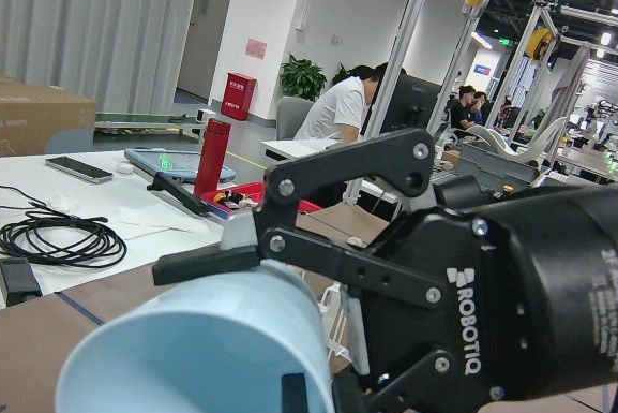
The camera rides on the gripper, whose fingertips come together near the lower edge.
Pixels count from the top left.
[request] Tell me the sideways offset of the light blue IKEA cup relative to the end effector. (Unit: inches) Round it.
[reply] 2 to the left
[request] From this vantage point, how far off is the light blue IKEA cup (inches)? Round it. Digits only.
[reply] 8
